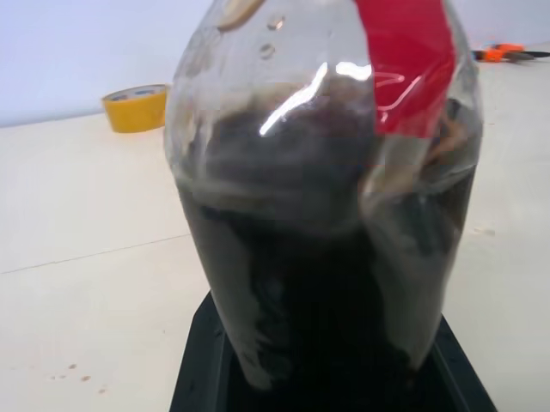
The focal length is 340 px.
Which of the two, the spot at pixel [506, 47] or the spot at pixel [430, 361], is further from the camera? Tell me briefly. The spot at pixel [506, 47] is the farther one.
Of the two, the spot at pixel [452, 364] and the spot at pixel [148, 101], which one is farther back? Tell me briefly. The spot at pixel [148, 101] is the farther one.
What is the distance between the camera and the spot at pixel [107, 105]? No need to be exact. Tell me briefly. Close to 420 mm.
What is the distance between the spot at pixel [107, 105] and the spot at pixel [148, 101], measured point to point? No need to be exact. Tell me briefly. roughly 49 mm
